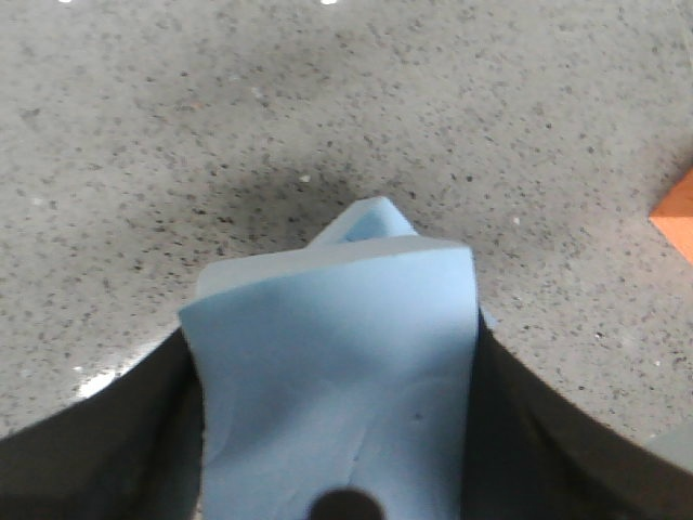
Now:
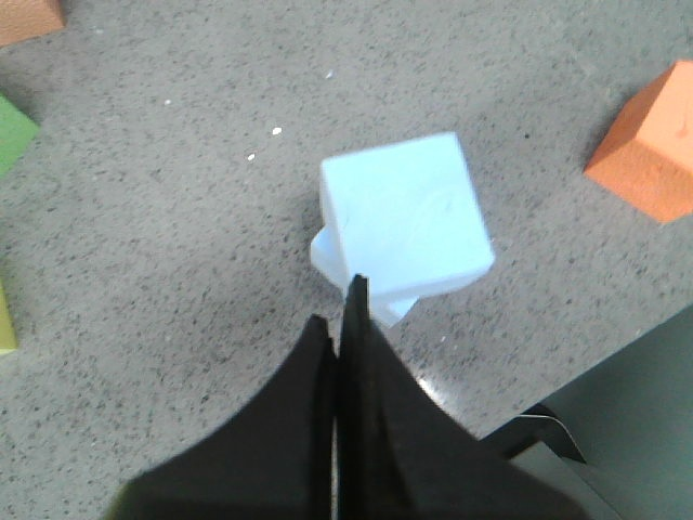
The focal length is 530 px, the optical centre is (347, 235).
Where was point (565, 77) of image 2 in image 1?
[664, 70]
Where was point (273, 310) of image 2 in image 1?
hidden
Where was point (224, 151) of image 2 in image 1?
[146, 93]
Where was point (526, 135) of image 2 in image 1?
[590, 150]
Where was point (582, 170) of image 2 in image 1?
[647, 213]
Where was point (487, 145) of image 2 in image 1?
[533, 154]
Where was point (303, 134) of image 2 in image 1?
[273, 89]
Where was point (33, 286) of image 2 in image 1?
out of view
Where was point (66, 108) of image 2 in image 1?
out of view
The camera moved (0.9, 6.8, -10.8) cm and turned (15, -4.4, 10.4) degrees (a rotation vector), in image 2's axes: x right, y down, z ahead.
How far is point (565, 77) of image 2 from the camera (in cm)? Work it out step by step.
In image 1: (664, 70)
Lens distortion: small
Without the rotation = (664, 70) rotated by (-15, 4.4, -10.4) degrees = (678, 152)
Parallax in x = 678 − 565 = 113 px
Pixels from centre = 678 − 347 = 331 px
Depth = (focal length × move right − pixels from centre × move ahead) / parallax = (530 × 0.9 − 331 × (-10.8)) / 113 = (477 − (-3574.8)) / 113 = 4051.8 / 113 = 35.9 cm
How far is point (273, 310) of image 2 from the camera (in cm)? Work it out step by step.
In image 1: hidden, so can't triangulate
Depth by eye ≈ 31.4 cm
